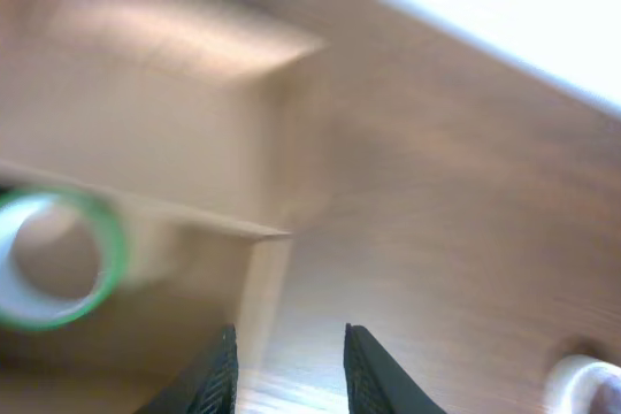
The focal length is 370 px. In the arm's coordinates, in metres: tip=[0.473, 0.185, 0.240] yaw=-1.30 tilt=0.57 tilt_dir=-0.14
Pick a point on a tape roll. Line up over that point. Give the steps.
Tape roll: at (15, 305)
Where the gripper would land: (223, 269)
Offset right in the picture ≈ -0.147 m
Offset up in the picture ≈ -0.022 m
Picture right, in the arm's axes = (cos(yaw), sin(yaw)) = (cos(-1.30), sin(-1.30)) = (0.267, -0.964)
Picture up, in the arm's axes = (-sin(yaw), cos(yaw)) = (0.964, 0.267)
Move = offset right · picture right + offset up · picture up = -0.147 · (0.267, -0.964) + (-0.022) · (0.964, 0.267) = (-0.060, 0.136) m
Target = tip + move = (0.473, 0.185) + (-0.060, 0.136) = (0.413, 0.321) m
Distance to move = √((-0.060)² + 0.136²) = 0.149 m
Lined up already (within 0.02 m)? 0.149 ≥ 0.02, so no
